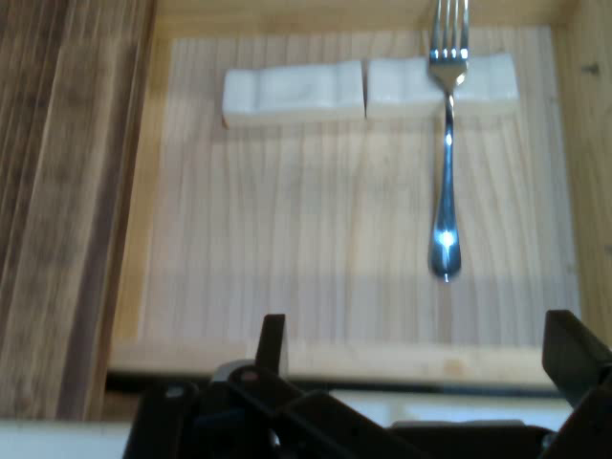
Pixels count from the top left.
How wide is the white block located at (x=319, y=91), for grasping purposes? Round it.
0.04 metres

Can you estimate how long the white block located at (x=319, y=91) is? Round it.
0.10 metres

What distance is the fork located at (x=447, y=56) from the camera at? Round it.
0.41 metres

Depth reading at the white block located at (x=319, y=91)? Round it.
0.42 metres

